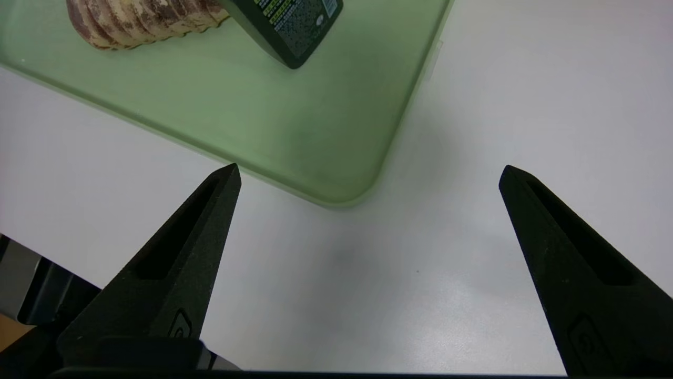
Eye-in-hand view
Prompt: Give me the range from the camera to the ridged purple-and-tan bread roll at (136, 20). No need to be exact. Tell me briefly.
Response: The camera sees the ridged purple-and-tan bread roll at (136, 20) at a depth of 10 inches.

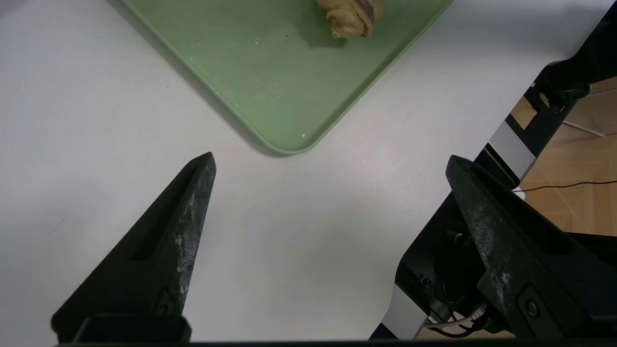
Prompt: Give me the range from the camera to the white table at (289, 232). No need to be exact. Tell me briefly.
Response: The camera sees the white table at (289, 232) at a depth of 11 inches.

